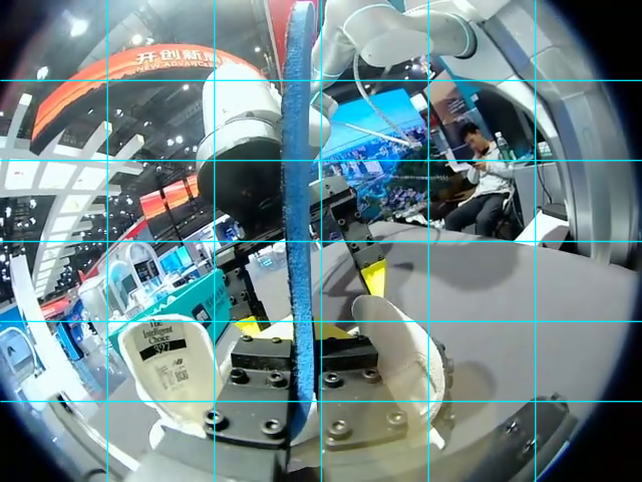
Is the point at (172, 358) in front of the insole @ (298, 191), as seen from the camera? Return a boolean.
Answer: false
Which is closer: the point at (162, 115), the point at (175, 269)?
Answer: The point at (162, 115), it seems.
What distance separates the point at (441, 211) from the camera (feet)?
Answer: Close to 9.8 ft.
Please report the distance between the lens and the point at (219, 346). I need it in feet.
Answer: About 1.3 ft from the camera.
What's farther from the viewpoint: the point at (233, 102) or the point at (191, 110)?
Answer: That's the point at (191, 110).
